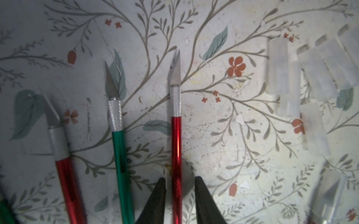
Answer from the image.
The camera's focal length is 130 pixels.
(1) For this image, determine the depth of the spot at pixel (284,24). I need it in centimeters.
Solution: 10.0 centimeters
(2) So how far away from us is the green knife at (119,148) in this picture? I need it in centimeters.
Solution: 8.6 centimeters
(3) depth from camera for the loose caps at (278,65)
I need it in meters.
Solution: 0.099 meters
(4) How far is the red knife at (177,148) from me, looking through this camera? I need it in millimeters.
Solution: 92 millimeters
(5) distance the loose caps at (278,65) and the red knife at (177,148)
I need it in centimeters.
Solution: 9.9 centimeters
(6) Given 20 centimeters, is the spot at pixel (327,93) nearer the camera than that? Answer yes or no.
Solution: yes
